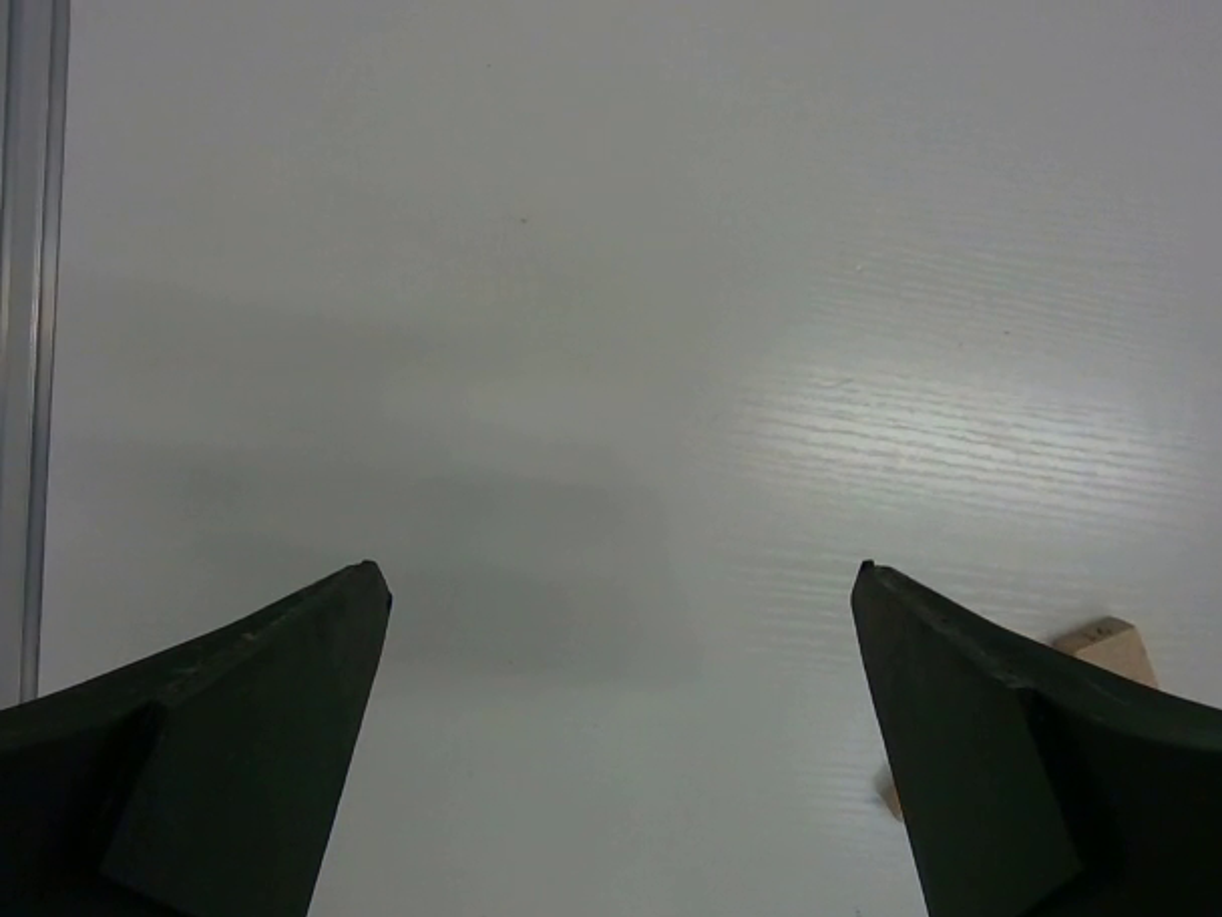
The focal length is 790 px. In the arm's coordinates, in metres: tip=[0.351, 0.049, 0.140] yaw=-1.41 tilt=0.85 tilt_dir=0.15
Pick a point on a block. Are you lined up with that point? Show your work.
Block: at (1110, 642)
Spot straight below the gripper: (627, 528)
Error right in the image ≈ 0.169 m
Error up in the image ≈ -0.042 m
Image right, in the arm's axes = (cos(yaw), sin(yaw)) = (cos(-1.41), sin(-1.41)) = (0.160, -0.987)
Image up, in the arm's axes = (-sin(yaw), cos(yaw)) = (0.987, 0.160)
Move = error right * image right + error up * image up = 0.169 * (0.160, -0.987) + (-0.042) * (0.987, 0.160) = (-0.014, -0.174) m
Target = tip + move = (0.351, 0.049) + (-0.014, -0.174) = (0.337, -0.125) m
Distance to move = sqrt((-0.014)^2 + (-0.174)^2) = 0.175 m
Lined up (within 0.02 m)? 0.175 >= 0.02, so no
